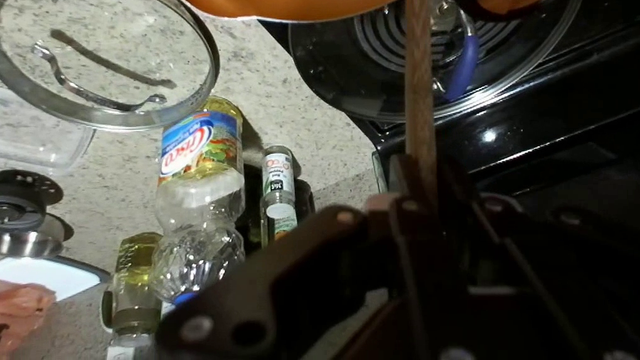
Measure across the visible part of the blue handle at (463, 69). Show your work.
True span ≈ 6.5 cm
Edges: (453, 100), (475, 36)
Apparent span = √((475 - 453)² + (100 - 36)²) = 68 px
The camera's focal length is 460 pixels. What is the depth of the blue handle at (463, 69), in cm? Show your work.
Distance from the camera = focal length · true span / apparent span = 460 · 6.5 / 68 = 44.0 cm
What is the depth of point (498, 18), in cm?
27.7
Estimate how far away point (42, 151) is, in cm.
63.8
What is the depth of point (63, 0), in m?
0.46
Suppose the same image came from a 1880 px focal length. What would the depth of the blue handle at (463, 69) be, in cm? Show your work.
Distance from the camera = focal length · true span / apparent span = 1880 · 6.5 / 68 = 179.7 cm
